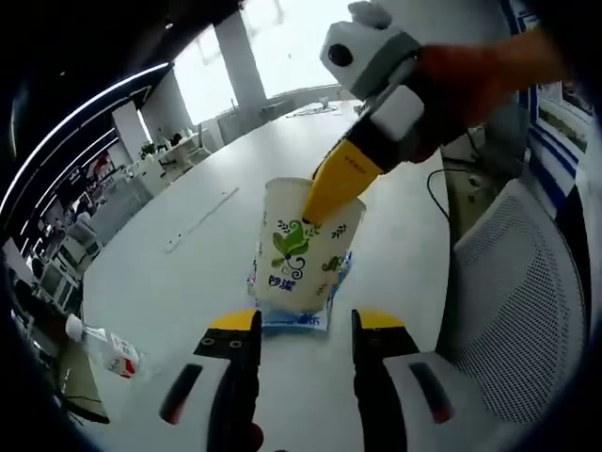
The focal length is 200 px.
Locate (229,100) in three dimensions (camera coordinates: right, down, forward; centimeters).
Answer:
(-140.3, -224.9, 287.7)

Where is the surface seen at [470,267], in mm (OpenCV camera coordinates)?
(240, 63, 212)

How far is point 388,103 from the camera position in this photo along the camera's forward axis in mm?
89

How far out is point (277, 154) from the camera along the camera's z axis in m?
0.736

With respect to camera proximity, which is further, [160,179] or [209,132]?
[209,132]

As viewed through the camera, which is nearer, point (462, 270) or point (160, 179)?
point (462, 270)

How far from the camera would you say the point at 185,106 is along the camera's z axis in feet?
10.984

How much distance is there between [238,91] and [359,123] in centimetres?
345.0

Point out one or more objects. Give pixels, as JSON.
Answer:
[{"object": "white mesh chair", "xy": [513, 282]}]

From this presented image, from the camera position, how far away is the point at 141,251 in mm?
460

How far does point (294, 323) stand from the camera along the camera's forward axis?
221 mm

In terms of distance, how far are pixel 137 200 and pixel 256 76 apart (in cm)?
254.3

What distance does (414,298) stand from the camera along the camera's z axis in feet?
0.739

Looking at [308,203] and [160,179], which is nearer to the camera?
[308,203]

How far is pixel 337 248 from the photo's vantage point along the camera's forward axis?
120mm

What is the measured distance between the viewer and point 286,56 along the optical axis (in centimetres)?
193.9

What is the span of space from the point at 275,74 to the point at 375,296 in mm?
3018

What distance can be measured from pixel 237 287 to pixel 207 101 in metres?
4.233
